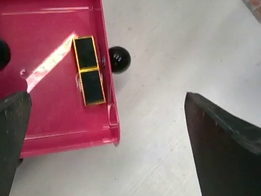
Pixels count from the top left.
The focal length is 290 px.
Q: Please say whether the black-and-gold lipstick tube at (89,71) lies to the right of the robot's hand.
A: No.
Q: Give the along-axis distance from the fingertip plane to the black-and-gold lipstick tube at (89,71). In millimetres, please.
A: About 105 mm.
